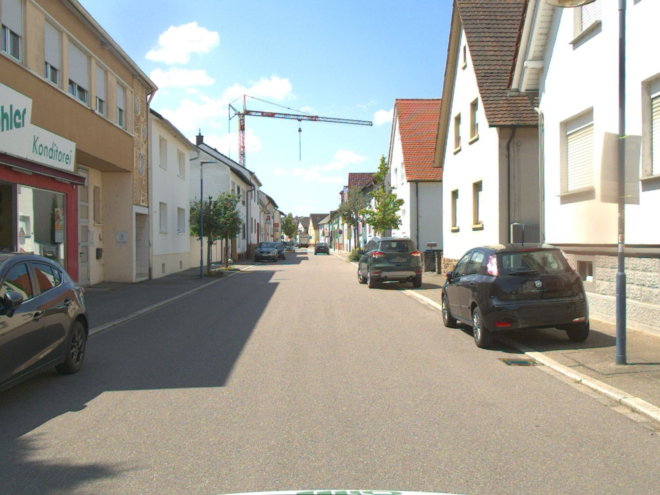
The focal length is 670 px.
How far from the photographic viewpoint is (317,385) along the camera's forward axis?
23.9 feet

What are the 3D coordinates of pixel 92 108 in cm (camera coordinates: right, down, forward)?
(-715, -399, 1984)

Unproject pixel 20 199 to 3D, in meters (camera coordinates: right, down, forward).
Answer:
(-8.34, -1.23, 17.76)

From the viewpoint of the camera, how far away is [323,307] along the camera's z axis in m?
15.8

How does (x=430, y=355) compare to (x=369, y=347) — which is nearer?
(x=430, y=355)

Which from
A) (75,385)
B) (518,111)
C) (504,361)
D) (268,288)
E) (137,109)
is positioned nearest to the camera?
(75,385)

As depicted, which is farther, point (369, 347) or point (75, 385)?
point (369, 347)

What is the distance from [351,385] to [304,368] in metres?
0.95

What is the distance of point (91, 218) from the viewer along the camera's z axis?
2323 centimetres

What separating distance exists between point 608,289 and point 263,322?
6.44 meters

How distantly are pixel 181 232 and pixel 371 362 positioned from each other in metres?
27.9

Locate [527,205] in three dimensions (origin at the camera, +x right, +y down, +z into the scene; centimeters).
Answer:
(575, -116, 1956)

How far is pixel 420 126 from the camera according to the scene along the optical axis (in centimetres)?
4029

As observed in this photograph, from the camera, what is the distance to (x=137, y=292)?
20858 mm

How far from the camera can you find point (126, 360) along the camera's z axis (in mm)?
8955

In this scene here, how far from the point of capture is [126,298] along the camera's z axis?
1852 centimetres

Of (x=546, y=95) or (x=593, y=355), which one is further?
(x=546, y=95)

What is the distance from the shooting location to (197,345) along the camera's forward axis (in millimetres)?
10211

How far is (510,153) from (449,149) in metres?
7.46

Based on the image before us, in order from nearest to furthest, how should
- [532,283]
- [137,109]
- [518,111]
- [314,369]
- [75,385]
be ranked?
[75,385] → [314,369] → [532,283] → [518,111] → [137,109]

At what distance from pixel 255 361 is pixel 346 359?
120 centimetres

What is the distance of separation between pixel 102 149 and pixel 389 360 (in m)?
14.9

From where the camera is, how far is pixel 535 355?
371 inches
